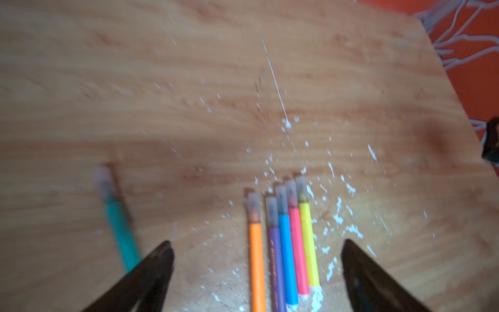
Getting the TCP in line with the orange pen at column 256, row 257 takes 0.00 m to the right and 0.12 m down.
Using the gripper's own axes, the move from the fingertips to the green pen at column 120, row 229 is 0.14 m to the left, 0.06 m down and 0.07 m forward.
